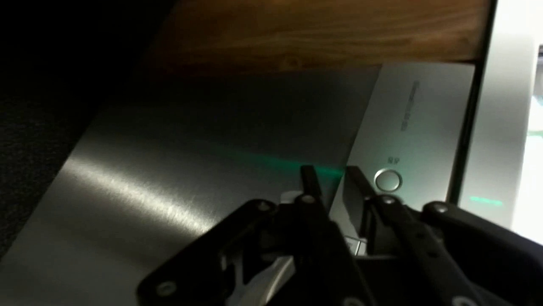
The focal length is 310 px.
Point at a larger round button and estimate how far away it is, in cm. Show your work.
Pixel: (387, 177)
Edges: (375, 180), (401, 180)
Apparent size = 401 − 375 = 26 px
Real size ≈ 2.3 cm
Distance = focal length × real size / apparent size = 310 × 2.3 / 26 = 27.4 cm
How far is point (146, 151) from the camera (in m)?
0.53
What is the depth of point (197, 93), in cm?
54.3
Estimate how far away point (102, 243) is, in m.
0.46
